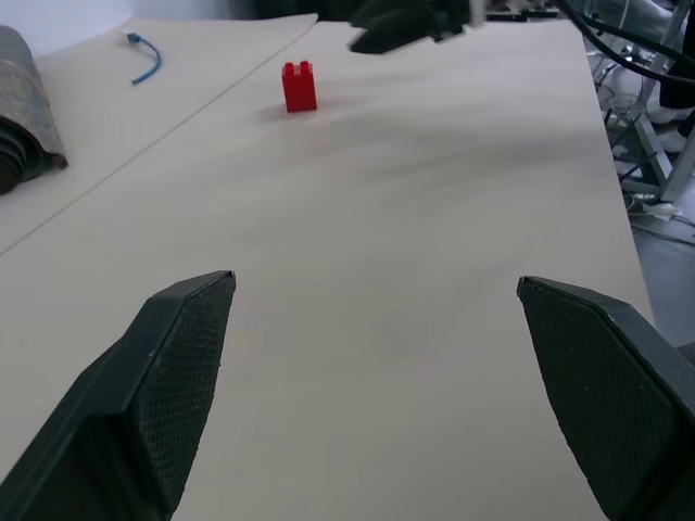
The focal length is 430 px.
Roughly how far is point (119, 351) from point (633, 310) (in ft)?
0.279

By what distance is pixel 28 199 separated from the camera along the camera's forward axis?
1.163 ft

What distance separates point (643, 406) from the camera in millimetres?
62

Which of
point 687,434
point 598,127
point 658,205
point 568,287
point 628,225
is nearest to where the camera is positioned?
point 687,434

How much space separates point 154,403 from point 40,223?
13.52 inches

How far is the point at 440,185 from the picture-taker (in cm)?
31.7

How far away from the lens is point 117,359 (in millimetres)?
62

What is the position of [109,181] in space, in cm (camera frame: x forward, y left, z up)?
(36.4, 20.4, 6.9)

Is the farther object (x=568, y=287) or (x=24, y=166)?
(x=24, y=166)

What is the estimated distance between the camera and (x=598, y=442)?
71mm

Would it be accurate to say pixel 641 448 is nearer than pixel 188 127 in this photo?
Yes

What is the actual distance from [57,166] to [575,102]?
48.8cm

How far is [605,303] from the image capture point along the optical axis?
7.6cm

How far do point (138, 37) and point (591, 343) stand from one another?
33.25 inches

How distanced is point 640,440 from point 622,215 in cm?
26.0

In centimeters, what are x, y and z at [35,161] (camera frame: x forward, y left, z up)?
(37.2, 27.5, 8.9)

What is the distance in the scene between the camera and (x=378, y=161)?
350 mm

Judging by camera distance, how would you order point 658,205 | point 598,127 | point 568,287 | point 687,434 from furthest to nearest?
point 658,205 > point 598,127 > point 568,287 > point 687,434

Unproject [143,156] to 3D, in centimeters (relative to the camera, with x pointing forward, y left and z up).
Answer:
(39.2, 18.8, 9.7)

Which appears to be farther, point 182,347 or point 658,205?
point 658,205

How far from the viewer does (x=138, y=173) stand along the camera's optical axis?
371 millimetres

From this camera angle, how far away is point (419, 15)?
0.339 m

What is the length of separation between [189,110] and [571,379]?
0.480 metres
